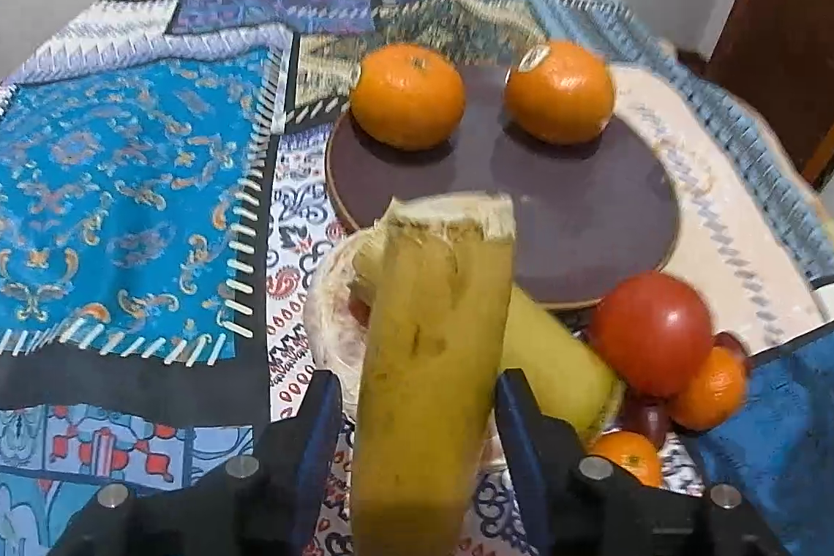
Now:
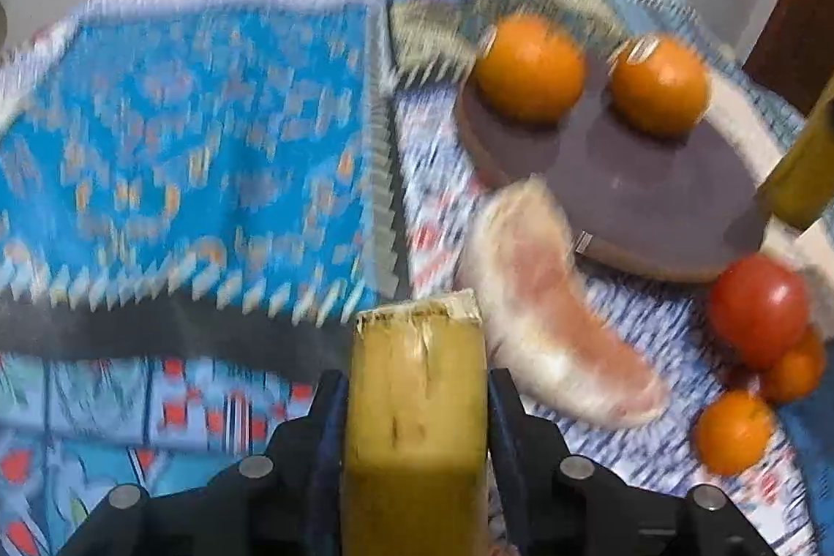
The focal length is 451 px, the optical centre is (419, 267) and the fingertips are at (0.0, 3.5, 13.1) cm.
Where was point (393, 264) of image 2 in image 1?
[250, 315]
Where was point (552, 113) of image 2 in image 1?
[430, 139]
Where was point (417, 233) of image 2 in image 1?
[274, 282]
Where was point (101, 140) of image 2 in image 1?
[16, 208]
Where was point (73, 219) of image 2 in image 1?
out of view
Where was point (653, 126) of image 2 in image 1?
[554, 135]
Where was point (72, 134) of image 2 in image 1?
out of view
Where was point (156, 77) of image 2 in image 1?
[65, 142]
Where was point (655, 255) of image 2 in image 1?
[542, 278]
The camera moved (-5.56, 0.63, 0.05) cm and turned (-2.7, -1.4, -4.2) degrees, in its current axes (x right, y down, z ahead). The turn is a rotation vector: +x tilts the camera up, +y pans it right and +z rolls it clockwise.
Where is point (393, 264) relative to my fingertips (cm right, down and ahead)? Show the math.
Match in image 1: (250, 315)
Lens distortion: small
With the camera's turn undone = (250, 315) rotated by (2.7, 1.4, 4.2) degrees = (261, 281)
Shift in x = 261 - 393 = -132 px
Pixels from centre = 261 - 419 = -158 px
Depth = (focal length * move right - pixels from centre * move ahead) / shift = (451 * (-5.56) - (-158) * 0.05) / (-132) = (-2507.56 - (-7.9)) / (-132) = -2499.66 / (-132) = 18.9 cm
Right of the camera = (x - centre x) * depth / focal length = (393 - 419) * 18.9 / 451 = -1.1 cm
Down from the camera = (y - centre y) * depth / focal length = (264 - 267) * 18.9 / 451 = -0.1 cm
From the fingertips = (right, down, depth) - fingertips = (-1.1, -0.1, 18.9) - (0.0, 3.5, 13.1) = (-1.1, -3.6, 5.8) cm
Would the fingertips close on that exact spot? no
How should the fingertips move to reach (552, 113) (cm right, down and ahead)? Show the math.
Match in image 1: (430, 139)
Lens distortion: too large to triangulate
Estimated depth: about 22.7 cm
Right of the camera: about 7.2 cm
Down from the camera: about -8.4 cm
From the fingertips = (right, down, depth) - fingertips = (7.2, -8.4, 22.7) - (0.0, 3.5, 13.1) = (7.2, -11.9, 9.6) cm
Would the fingertips close on that exact spot? no
